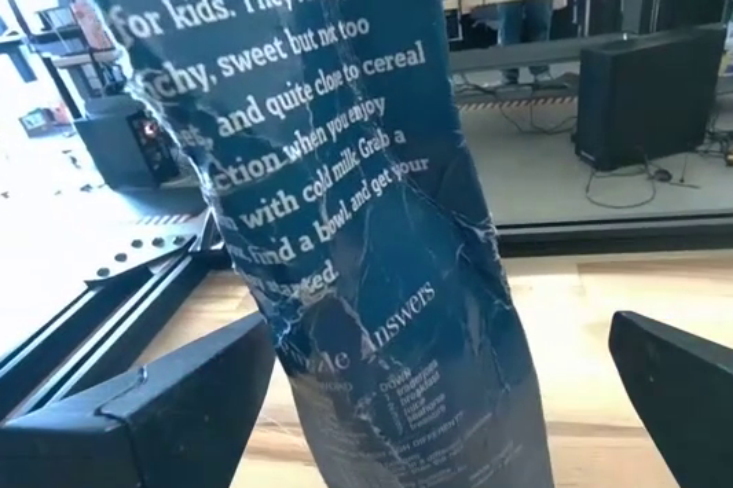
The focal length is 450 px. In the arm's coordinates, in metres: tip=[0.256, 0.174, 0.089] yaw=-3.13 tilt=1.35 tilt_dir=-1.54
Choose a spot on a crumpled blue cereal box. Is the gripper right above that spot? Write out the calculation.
Crumpled blue cereal box: at (376, 248)
Going straight down, the gripper lands at: (446, 329)
Offset right in the picture ≈ -0.012 m
Offset up in the picture ≈ -0.014 m, after correcting for the viewing angle (in raw pixels, the point is above the landing spot)
Picture right, in the arm's axes = (cos(yaw), sin(yaw)) = (cos(-3.13), sin(-3.13)) = (-1.000, -0.012)
Picture up, in the arm's axes = (-sin(yaw), cos(yaw)) = (0.012, -1.000)
Move = offset right × picture right + offset up × picture up = -0.012 × (-1.000, -0.012) + (-0.014) × (0.012, -1.000) = (0.012, 0.014) m
Goal = tip + move = (0.256, 0.174) + (0.012, 0.014) = (0.268, 0.188) m
Distance to move = √(0.012² + 0.014²) = 0.018 m
Lined up (within 0.02 m)? 0.018 < 0.02, so yes
